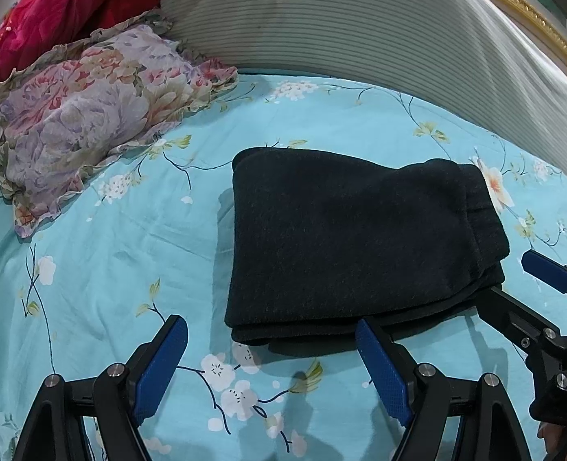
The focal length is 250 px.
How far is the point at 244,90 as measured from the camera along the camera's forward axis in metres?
0.41

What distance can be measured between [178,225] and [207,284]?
2.99 inches

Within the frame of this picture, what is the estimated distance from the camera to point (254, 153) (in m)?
0.22

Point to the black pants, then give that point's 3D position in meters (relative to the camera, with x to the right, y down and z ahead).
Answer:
[350,241], at (0.046, 0.007, 0.168)

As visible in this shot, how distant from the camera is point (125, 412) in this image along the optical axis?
0.04 metres

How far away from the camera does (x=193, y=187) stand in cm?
27.1

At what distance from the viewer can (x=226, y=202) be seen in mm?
262

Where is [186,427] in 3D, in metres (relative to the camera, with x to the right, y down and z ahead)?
(-0.068, 0.138, 0.127)

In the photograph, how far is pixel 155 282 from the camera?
20.2 cm

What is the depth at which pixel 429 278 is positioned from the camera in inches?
6.31

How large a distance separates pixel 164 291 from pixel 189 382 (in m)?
0.08

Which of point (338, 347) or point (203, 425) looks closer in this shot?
point (203, 425)

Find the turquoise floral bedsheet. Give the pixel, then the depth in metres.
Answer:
(114, 253), 0.215 metres

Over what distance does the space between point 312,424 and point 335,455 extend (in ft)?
0.10

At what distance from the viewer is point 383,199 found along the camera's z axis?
187mm

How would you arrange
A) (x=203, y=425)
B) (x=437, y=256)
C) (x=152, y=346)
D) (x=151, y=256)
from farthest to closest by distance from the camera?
(x=151, y=256) > (x=437, y=256) > (x=203, y=425) > (x=152, y=346)

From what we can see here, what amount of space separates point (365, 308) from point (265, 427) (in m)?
0.11

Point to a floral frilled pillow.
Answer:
(73, 116)

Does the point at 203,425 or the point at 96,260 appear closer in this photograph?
the point at 203,425

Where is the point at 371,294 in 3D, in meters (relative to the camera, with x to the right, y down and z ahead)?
(0.057, 0.040, 0.149)
